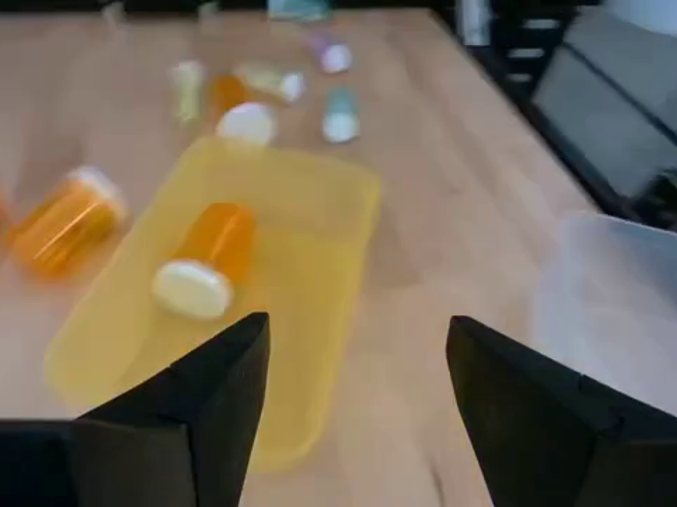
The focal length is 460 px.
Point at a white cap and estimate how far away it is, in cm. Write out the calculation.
Position in the image: (191, 288)
Edge pixels: (158, 272), (228, 306)
Size in pixels = √((228 − 158)² + (306 − 272)²) = 78 px
Physical size ≈ 4.5 cm
Depth = focal length × physical size / size in pixels = 460 × 4.5 / 78 = 26.5 cm
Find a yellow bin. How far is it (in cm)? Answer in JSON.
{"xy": [309, 195], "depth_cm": 32.0}
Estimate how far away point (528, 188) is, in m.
0.409
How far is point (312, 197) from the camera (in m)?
0.320
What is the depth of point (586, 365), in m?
0.300
